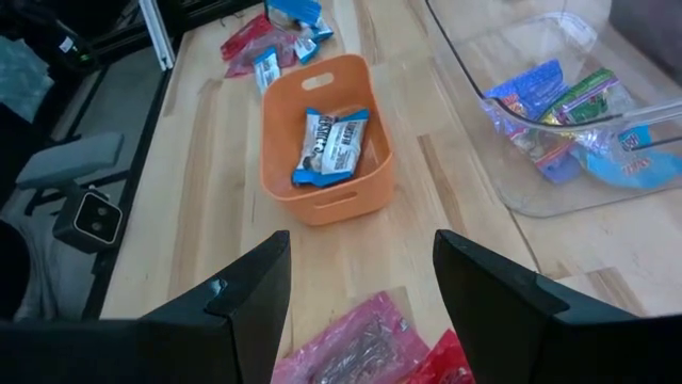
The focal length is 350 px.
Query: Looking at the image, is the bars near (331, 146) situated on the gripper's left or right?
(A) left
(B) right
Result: A
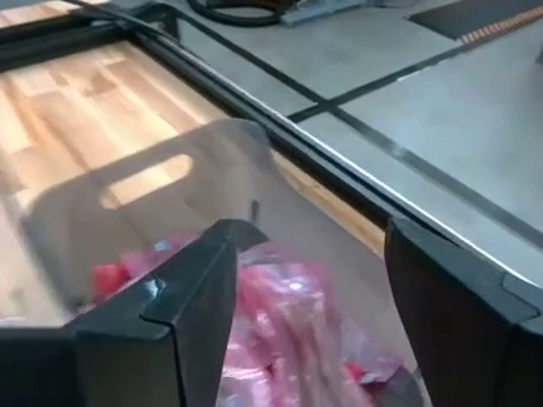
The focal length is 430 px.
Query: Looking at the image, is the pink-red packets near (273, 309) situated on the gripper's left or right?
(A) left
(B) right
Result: A
